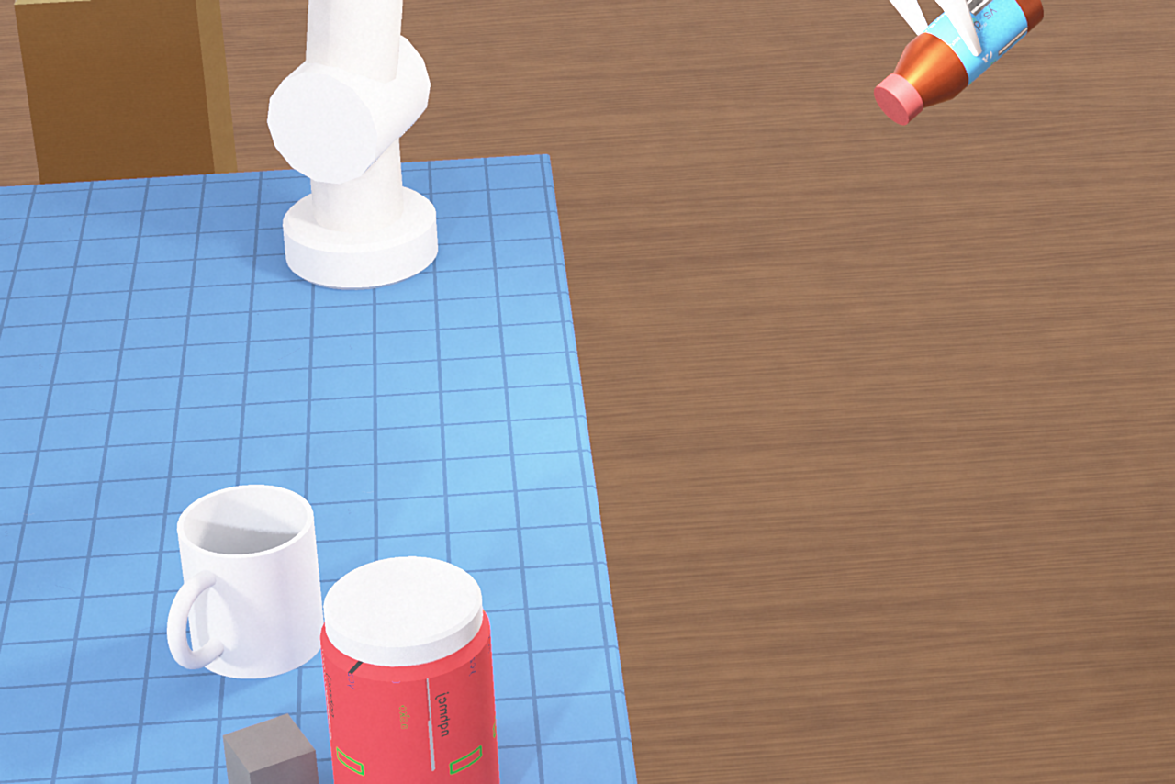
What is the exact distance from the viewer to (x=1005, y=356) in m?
3.715

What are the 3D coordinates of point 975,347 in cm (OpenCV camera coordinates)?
(52.8, -6.1, 373.9)

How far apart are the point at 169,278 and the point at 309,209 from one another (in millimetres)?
110

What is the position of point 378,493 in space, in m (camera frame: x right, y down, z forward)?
(-0.128, 0.062, 1.678)

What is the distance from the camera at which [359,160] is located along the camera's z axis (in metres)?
1.861

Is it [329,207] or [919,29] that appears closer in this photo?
[919,29]

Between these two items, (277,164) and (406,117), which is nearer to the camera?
(406,117)

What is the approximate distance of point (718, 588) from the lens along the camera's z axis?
128.06 inches

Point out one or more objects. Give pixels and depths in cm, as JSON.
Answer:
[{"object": "bottle", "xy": [950, 57], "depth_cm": 169.0}]

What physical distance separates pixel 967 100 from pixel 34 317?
277.7 cm

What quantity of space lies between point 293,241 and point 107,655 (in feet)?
1.501

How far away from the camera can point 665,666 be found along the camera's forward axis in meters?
3.120

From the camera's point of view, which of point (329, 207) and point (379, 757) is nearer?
point (379, 757)

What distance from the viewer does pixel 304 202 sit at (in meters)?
1.955

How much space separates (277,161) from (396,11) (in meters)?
2.520

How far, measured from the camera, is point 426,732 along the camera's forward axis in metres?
1.339

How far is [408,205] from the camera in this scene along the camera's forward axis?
1.946m

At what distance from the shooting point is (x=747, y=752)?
9.769 ft
